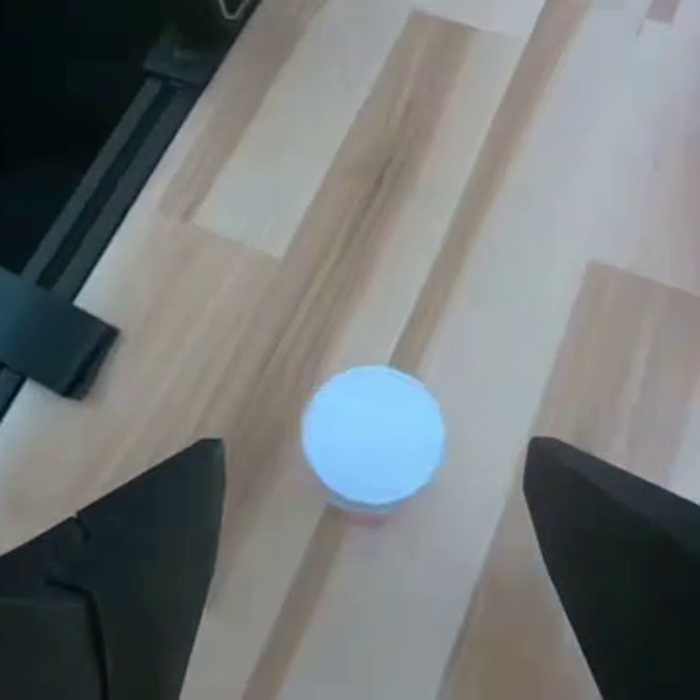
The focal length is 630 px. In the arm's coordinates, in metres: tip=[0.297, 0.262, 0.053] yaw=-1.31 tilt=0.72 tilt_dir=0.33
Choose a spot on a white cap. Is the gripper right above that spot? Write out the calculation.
White cap: at (374, 426)
Going straight down, the gripper lands at: (375, 477)
Error right in the picture ~ 0.000 m
Error up in the picture ~ 0.010 m
Picture right, in the arm's axes = (cos(yaw), sin(yaw)) = (cos(-1.31), sin(-1.31)) = (0.258, -0.966)
Picture up, in the arm's axes = (-sin(yaw), cos(yaw)) = (0.966, 0.258)
Move = error right * picture right + error up * picture up = 0.000 * (0.258, -0.966) + 0.010 * (0.966, 0.258) = (0.010, 0.003) m
New position = tip + move = (0.297, 0.262) + (0.010, 0.003) = (0.307, 0.265) m
Distance to move = sqrt(0.010**2 + 0.003**2) = 0.010 m
Lined up (within 0.02 m)? 0.010 < 0.02, so yes
